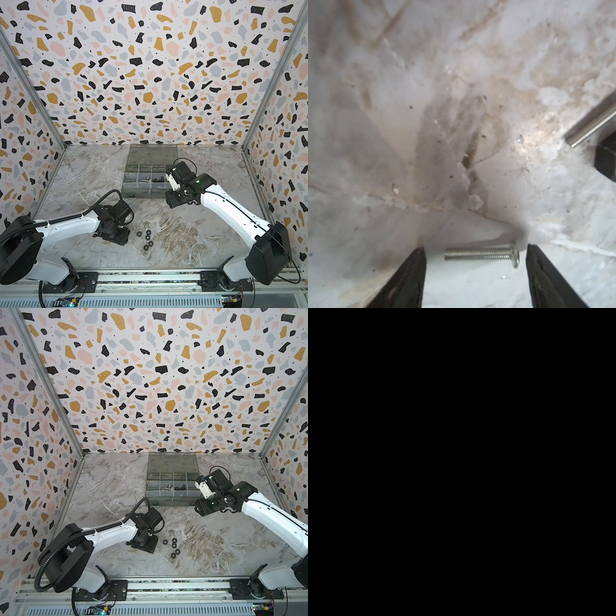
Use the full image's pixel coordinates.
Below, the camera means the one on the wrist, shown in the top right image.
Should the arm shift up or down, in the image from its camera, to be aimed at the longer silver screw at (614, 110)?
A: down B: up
B
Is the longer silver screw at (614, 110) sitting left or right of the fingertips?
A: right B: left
A
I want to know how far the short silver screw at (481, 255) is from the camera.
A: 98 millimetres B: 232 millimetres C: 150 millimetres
A
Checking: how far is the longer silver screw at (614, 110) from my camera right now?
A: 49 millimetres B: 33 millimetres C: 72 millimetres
C
